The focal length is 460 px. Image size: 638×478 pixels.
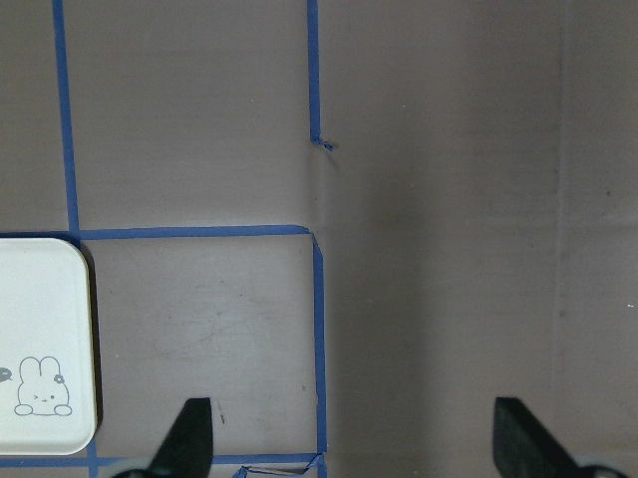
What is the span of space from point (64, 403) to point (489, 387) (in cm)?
44.0

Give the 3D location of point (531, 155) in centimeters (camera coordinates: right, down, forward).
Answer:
(20.4, -8.1, 45.2)

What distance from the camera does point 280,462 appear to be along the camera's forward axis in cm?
48.3

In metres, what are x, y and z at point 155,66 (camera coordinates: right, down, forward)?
(-0.161, -0.165, 0.441)

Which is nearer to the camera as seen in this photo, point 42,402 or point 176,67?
point 176,67

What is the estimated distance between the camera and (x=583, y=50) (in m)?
0.441

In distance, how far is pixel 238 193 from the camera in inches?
17.89

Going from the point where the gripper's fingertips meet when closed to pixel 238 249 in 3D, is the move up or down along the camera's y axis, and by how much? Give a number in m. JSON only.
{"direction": "up", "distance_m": 0.047}

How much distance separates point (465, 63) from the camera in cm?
44.2

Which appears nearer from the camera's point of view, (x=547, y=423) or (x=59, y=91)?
(x=59, y=91)

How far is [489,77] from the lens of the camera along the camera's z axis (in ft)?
1.455

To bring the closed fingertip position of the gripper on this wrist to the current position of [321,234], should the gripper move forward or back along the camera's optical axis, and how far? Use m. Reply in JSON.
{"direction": "forward", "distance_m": 0.298}

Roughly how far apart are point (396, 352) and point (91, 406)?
0.318 m

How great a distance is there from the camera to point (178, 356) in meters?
0.471

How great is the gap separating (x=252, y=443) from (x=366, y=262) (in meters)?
0.225

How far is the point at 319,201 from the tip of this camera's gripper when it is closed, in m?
0.310

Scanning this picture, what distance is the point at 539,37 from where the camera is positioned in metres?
0.440

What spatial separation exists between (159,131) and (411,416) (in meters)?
0.384

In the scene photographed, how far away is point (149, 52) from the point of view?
1.444 feet

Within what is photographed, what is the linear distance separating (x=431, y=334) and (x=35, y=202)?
1.367ft

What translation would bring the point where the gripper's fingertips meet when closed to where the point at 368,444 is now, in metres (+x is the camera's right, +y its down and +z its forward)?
(0.035, 0.158, 0.322)

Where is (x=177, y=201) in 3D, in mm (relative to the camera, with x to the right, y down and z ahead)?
(-143, -36, 455)

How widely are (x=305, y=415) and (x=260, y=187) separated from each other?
24.0cm

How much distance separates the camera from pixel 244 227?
458 mm
